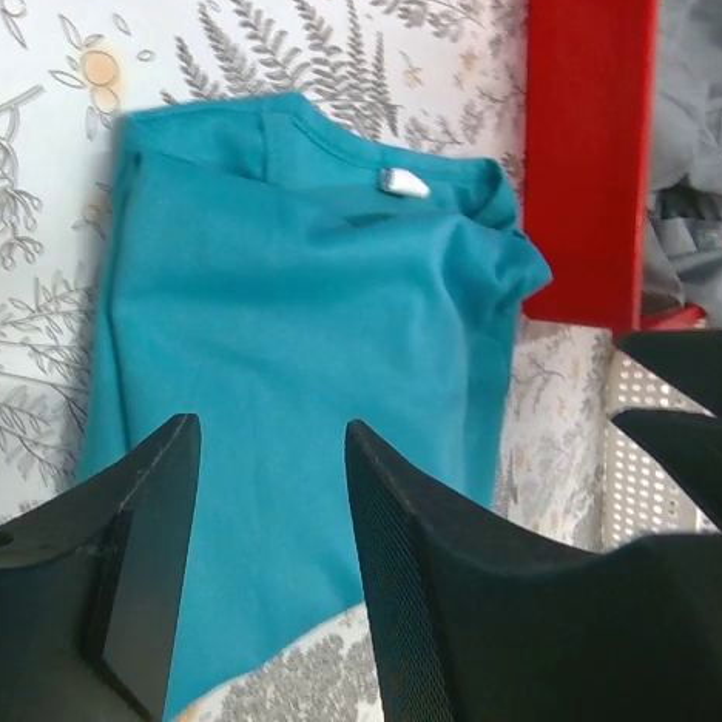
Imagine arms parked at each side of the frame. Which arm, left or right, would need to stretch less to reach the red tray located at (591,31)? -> Right.
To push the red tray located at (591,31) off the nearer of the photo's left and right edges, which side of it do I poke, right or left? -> Left.
